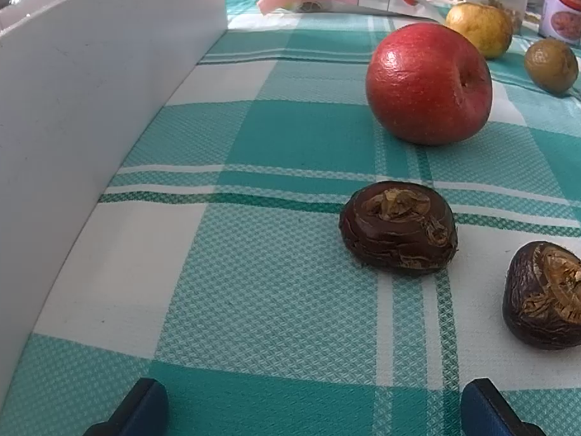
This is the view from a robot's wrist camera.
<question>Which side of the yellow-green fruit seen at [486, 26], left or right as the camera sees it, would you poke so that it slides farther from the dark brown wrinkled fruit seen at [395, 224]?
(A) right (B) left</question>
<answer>B</answer>
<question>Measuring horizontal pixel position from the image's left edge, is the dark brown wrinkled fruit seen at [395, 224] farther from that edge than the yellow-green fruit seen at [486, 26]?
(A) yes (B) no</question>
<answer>B</answer>
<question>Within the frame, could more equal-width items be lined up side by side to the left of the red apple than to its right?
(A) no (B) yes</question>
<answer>B</answer>
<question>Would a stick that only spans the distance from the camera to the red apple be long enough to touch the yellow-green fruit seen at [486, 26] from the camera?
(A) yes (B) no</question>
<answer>B</answer>
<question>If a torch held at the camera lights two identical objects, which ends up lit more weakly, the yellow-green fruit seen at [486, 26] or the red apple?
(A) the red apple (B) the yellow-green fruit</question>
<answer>B</answer>
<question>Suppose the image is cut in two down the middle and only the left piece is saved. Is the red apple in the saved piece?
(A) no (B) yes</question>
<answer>A</answer>
